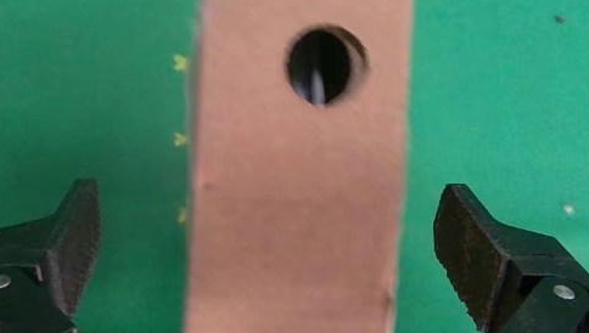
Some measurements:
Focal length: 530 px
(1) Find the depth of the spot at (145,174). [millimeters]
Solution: 358 mm
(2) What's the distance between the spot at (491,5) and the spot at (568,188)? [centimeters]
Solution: 15.1 cm
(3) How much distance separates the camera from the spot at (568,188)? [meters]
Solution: 0.423 m
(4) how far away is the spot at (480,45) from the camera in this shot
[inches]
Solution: 16.2 in
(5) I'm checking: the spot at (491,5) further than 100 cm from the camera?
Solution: No
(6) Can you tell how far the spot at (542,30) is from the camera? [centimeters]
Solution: 41.8 cm
